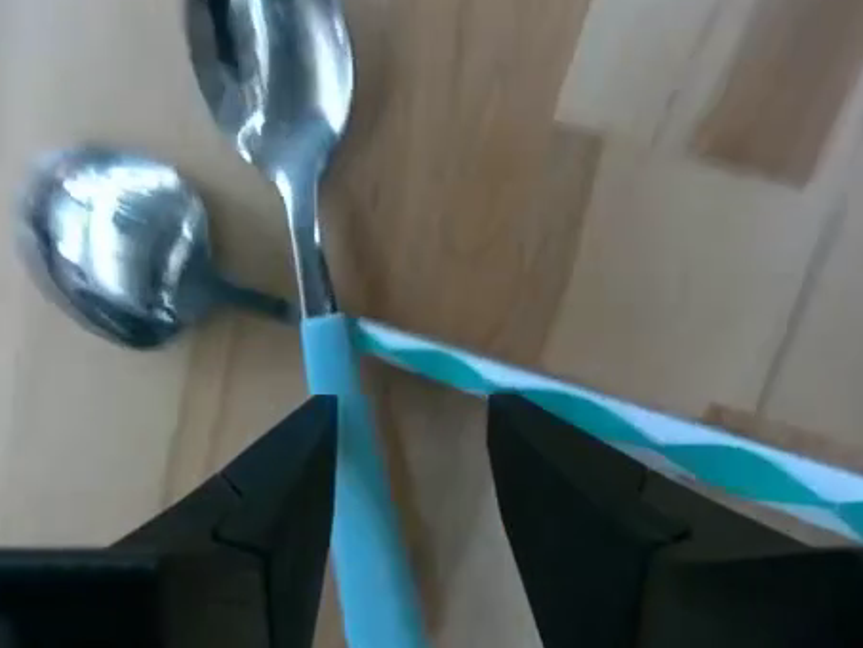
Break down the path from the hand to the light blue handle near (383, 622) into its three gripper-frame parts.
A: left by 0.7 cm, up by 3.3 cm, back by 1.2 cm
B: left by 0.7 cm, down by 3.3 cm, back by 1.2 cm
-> B: left by 0.7 cm, down by 3.3 cm, back by 1.2 cm
